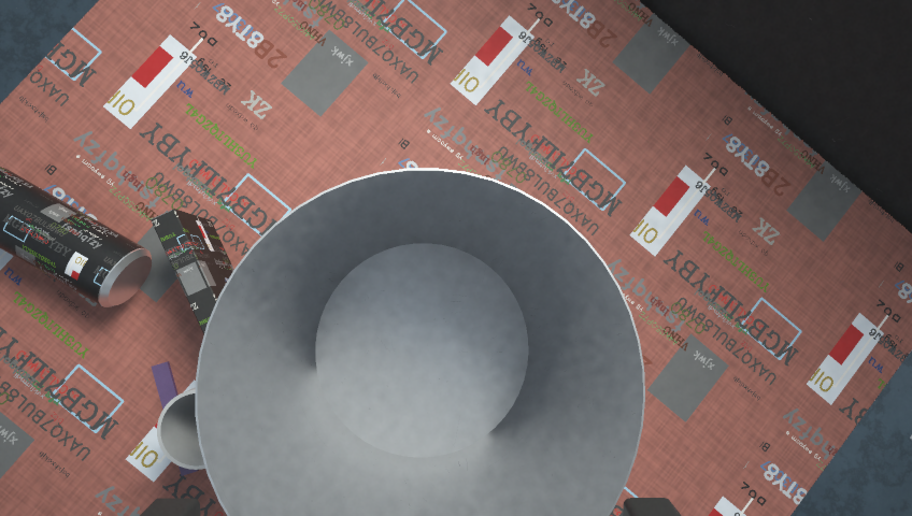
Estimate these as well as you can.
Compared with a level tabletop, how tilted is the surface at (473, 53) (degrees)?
0°
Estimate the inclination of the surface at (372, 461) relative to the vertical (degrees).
17°
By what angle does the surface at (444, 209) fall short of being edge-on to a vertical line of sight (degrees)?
7°
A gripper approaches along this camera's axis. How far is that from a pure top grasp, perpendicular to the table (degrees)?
5°
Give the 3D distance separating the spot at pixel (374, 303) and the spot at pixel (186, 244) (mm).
151 millimetres
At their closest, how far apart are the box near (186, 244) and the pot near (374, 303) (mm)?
30 millimetres
